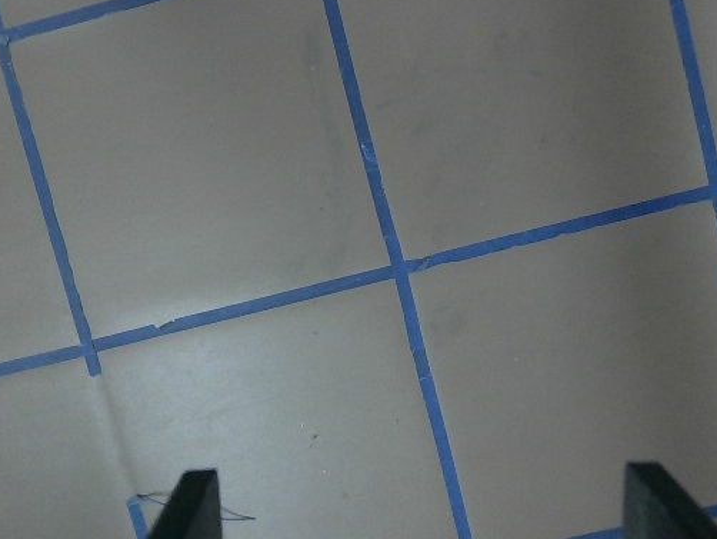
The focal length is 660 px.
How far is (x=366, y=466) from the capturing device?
51.6cm

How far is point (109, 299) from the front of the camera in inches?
20.00

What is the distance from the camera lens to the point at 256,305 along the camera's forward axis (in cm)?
50.3

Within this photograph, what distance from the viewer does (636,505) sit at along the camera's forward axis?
139 mm

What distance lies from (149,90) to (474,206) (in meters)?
0.253

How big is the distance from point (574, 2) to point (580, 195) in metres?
0.137

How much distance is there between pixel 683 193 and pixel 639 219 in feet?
0.119

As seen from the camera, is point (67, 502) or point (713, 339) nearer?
point (713, 339)

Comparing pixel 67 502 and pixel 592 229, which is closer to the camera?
pixel 592 229

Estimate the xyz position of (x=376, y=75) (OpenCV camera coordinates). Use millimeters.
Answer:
(13, -140, 474)

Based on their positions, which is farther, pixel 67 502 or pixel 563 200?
pixel 67 502

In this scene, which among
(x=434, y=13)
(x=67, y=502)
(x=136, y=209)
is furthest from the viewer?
(x=67, y=502)

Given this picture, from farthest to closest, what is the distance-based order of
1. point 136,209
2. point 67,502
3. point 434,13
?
point 67,502 > point 136,209 > point 434,13

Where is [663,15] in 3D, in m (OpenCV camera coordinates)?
(0.215, -0.180, 0.458)

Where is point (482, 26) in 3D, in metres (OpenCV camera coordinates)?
(0.088, -0.173, 0.466)

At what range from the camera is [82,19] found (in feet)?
1.572

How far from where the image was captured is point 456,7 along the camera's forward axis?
1.525 ft

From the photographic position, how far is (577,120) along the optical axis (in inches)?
18.58

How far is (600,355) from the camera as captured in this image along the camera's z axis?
495 mm

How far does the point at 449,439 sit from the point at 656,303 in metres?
0.184

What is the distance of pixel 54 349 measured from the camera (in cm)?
51.5

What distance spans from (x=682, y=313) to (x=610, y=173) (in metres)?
0.117
